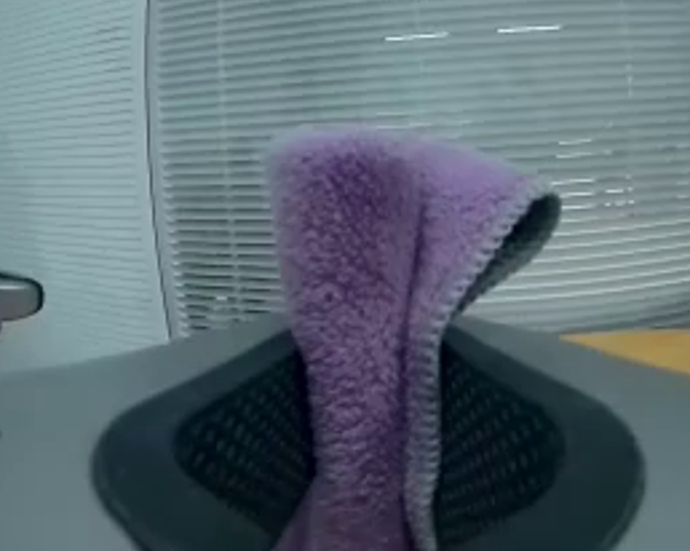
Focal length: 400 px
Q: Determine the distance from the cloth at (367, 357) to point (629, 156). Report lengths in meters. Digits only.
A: 0.719
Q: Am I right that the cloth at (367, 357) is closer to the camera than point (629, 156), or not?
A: yes
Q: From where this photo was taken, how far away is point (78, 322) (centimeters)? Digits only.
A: 97.2
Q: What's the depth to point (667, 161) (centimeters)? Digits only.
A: 56.5
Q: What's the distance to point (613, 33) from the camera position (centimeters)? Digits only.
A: 50.4
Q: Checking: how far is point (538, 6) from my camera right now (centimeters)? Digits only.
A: 51.6
